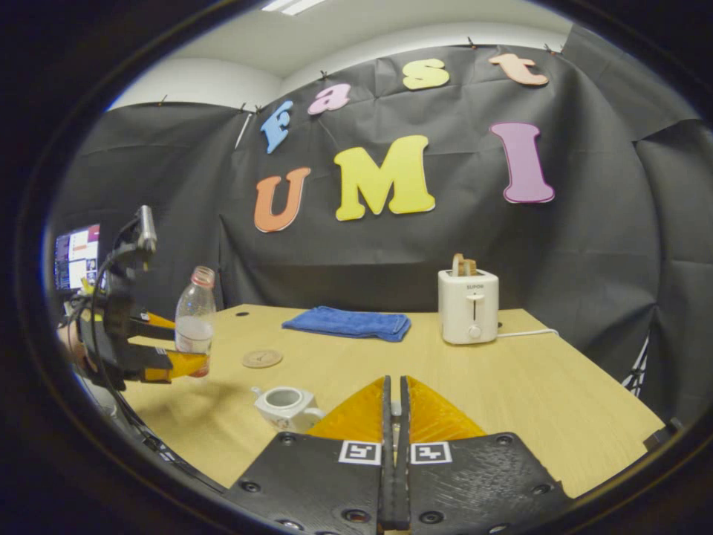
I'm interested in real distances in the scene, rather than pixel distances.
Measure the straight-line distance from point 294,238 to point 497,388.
88.5 centimetres

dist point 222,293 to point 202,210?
52.7 centimetres

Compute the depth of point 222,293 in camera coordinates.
117.0 centimetres

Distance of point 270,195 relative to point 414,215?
70.5 centimetres

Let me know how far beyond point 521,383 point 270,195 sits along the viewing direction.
77.5 centimetres

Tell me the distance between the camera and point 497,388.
26.0 centimetres

